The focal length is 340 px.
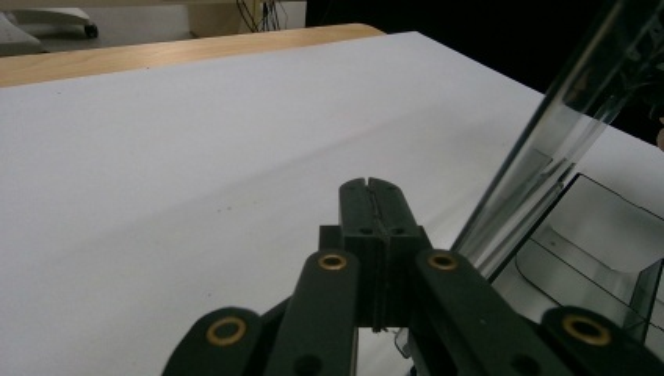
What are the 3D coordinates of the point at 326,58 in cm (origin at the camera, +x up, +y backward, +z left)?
(14.4, -37.8, 0.7)

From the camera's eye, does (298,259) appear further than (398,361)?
Yes

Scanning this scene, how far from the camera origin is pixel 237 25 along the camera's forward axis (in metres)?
1.497

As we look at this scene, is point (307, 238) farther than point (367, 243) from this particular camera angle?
Yes

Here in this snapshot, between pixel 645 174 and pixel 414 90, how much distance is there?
0.770 ft

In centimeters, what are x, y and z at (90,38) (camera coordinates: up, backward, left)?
(68.4, -153.7, 110.6)

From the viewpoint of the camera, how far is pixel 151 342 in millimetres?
133

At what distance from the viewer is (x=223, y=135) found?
9.44 inches

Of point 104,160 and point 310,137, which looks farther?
point 310,137

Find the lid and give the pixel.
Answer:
(550,149)

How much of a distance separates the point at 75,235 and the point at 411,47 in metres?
0.442

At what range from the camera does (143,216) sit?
17.6 cm

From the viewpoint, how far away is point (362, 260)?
79 millimetres

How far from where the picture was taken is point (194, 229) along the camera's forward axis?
0.177m

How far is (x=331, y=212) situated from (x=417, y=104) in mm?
188

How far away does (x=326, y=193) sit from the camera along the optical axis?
0.216 metres

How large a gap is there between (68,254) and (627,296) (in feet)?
0.985

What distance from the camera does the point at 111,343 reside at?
0.130 m
